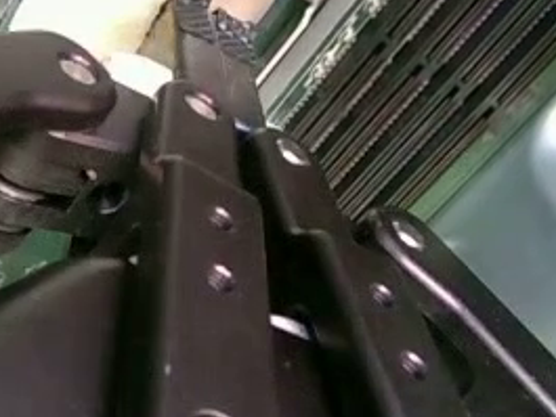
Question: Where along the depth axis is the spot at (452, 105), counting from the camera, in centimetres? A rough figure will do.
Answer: 19 cm

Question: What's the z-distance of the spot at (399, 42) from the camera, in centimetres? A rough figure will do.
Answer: 18 cm

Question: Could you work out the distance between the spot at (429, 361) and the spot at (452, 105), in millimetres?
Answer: 108 mm

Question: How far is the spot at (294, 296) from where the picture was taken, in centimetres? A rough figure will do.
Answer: 10 cm

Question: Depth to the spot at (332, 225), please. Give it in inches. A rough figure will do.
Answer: 5 in

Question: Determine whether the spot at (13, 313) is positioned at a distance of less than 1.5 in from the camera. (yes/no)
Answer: No

